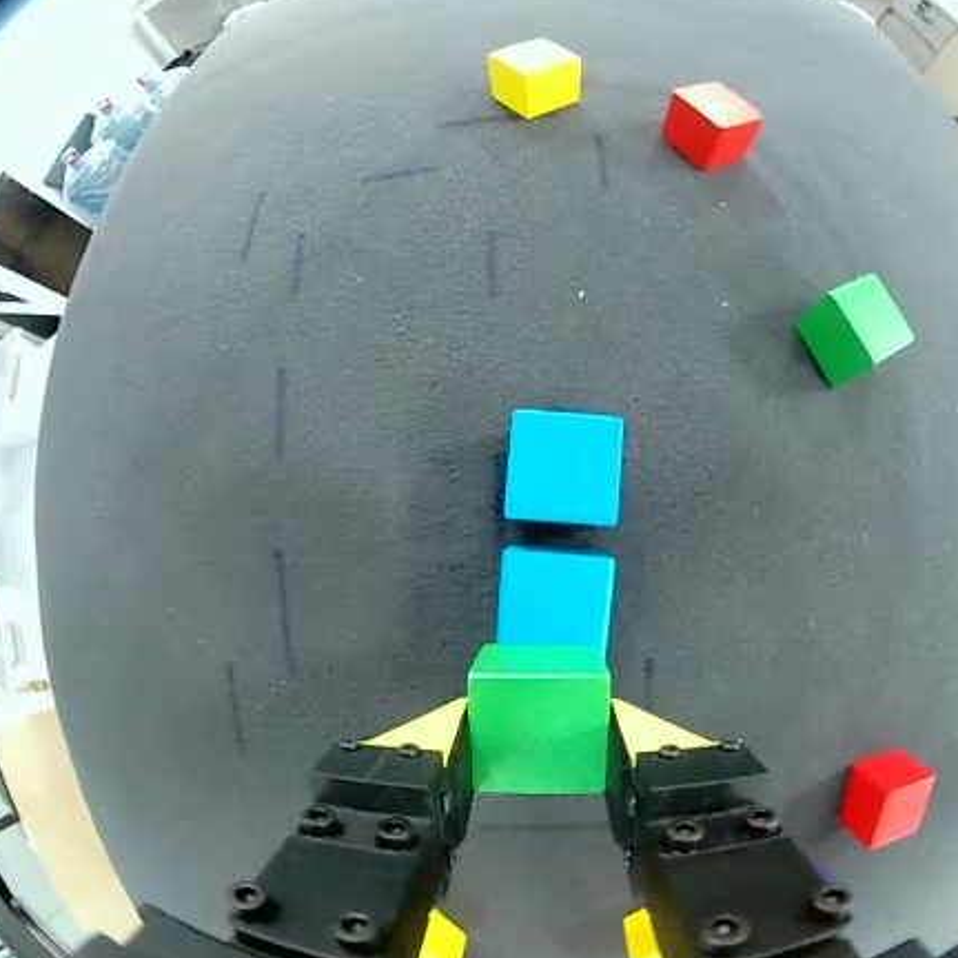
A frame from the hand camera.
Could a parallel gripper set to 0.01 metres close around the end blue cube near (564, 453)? no
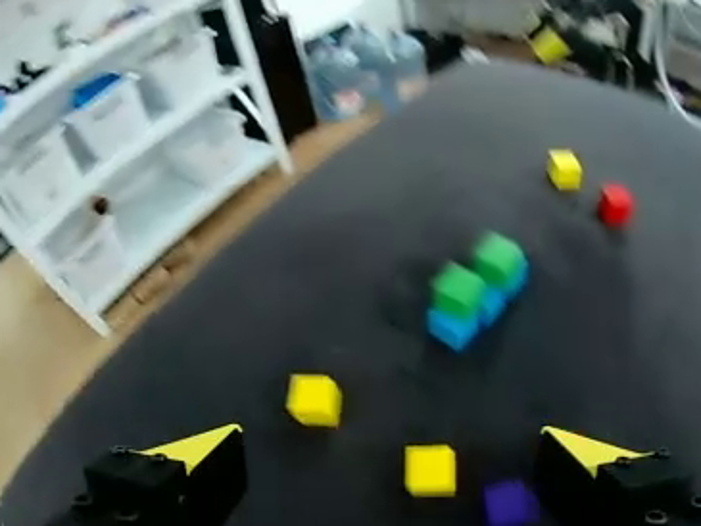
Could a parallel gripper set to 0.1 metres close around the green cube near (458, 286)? yes
